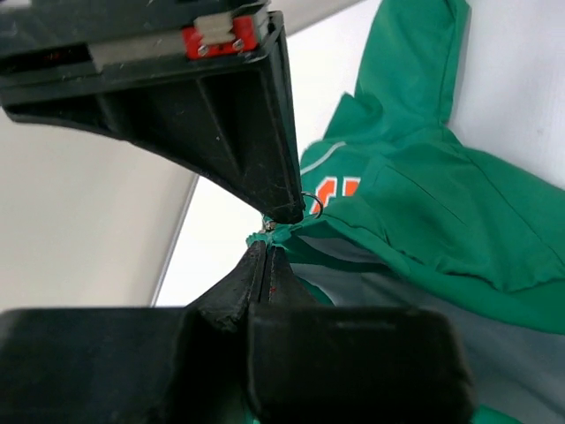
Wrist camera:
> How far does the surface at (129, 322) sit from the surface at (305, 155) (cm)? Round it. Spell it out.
forty-eight centimetres
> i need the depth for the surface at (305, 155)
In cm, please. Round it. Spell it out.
fifty centimetres
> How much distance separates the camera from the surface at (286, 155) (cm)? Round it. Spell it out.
fourteen centimetres
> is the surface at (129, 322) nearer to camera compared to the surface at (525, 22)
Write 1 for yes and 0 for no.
1
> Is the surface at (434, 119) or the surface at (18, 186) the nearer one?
the surface at (434, 119)
